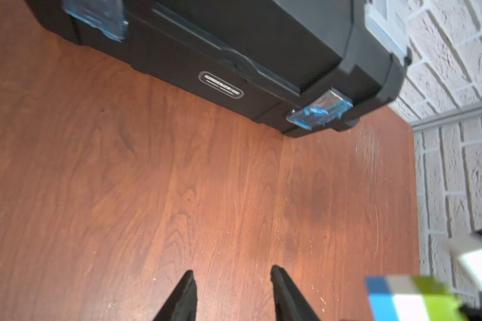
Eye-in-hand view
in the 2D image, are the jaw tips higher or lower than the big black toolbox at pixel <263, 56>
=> lower
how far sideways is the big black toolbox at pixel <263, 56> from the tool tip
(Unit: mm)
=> 26 right
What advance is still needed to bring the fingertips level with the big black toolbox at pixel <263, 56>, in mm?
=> 150
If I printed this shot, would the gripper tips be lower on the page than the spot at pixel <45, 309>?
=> no
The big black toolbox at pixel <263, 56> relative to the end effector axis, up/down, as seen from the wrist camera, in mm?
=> 97 up
